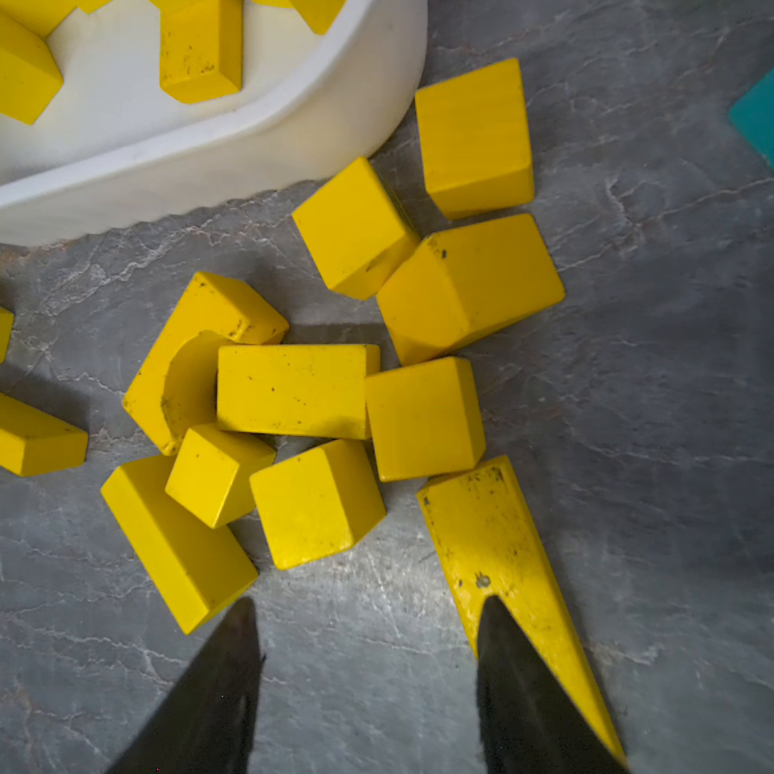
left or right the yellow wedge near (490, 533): right
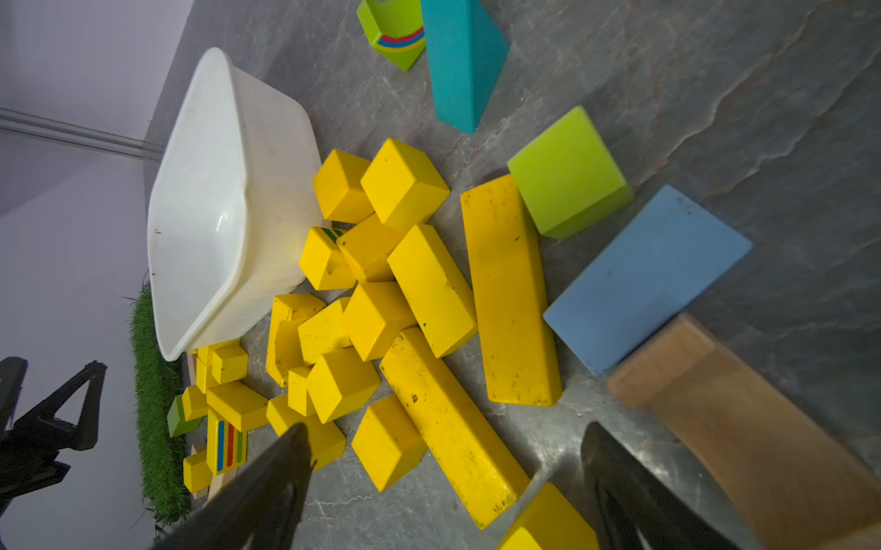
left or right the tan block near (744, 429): right
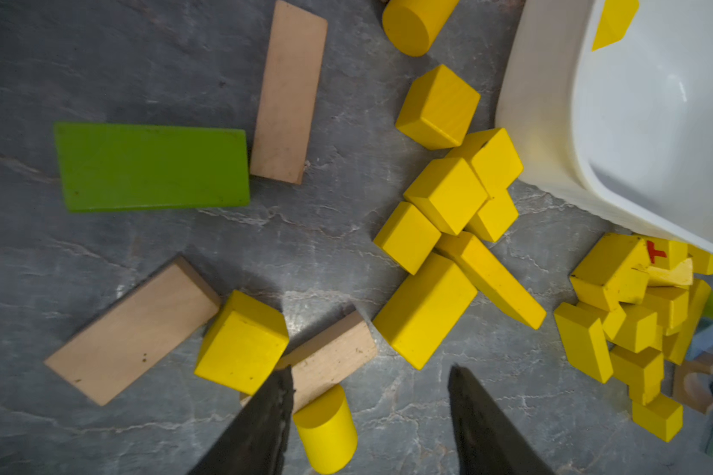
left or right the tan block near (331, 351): left
